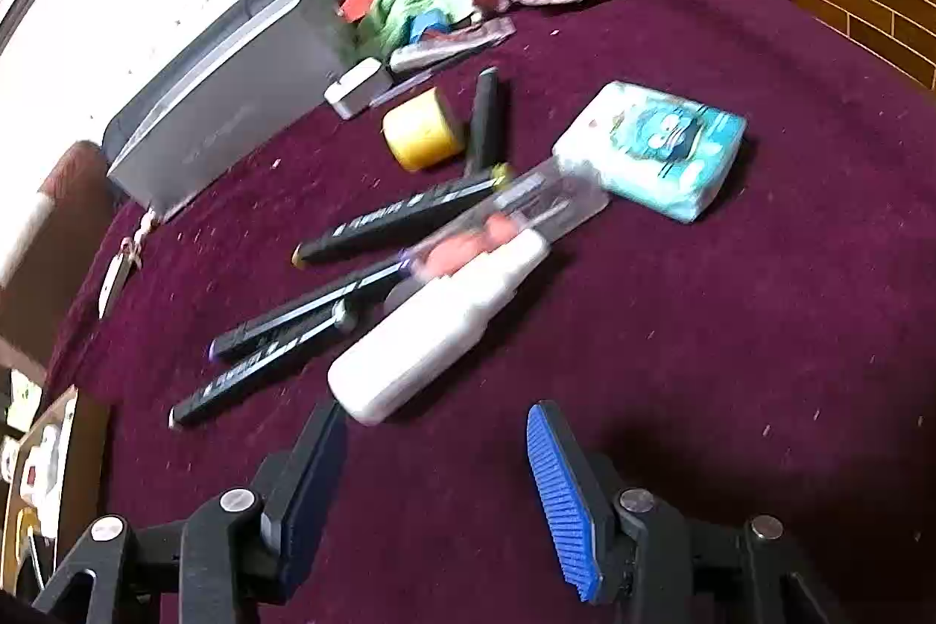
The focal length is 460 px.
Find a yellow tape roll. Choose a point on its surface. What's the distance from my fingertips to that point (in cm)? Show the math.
Where the fingertips would meet: pixel (437, 425), depth ~ 12.9 cm
Yellow tape roll: pixel (422, 133), depth ~ 23.9 cm
Forward = object depth - fingertip depth = 23.9 - 12.9 = 11.0 cm
Right of the fingertips ~ -0.7 cm
Down from the fingertips ~ -12.6 cm
Total distance = sqrt(forward**2 + right**2 + down**2) = sqrt(11.0**2 + (-0.7)**2 + (-12.6)**2) = 16.7 cm
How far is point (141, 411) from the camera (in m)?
0.295
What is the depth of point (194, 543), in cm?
6.1
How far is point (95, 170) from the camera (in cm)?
143.8
